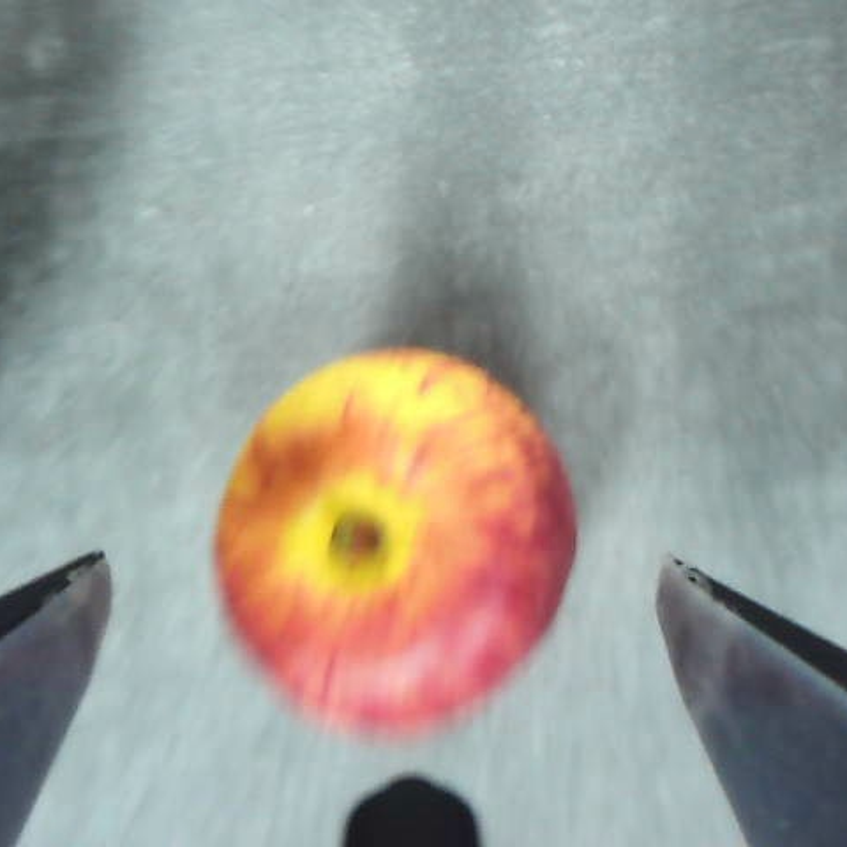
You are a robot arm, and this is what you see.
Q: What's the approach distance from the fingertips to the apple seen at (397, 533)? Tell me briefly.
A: I'd say 1.0 cm.
